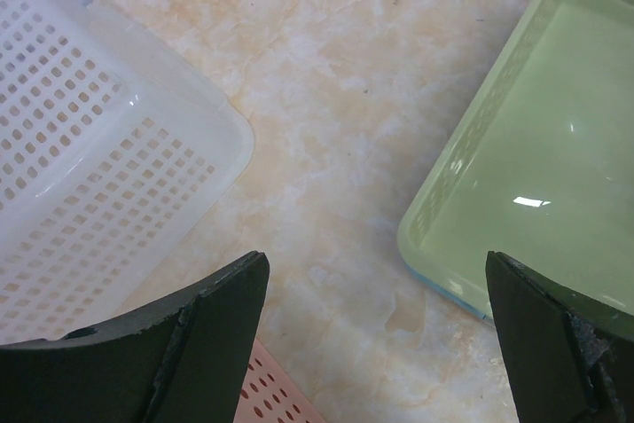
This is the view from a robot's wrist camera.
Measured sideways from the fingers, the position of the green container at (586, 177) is 18 cm to the right.
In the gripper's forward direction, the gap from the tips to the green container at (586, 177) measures 15 cm.
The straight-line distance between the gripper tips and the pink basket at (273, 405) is 17 cm.
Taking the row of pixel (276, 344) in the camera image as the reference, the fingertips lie above it.
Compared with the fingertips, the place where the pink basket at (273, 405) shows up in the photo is lower.
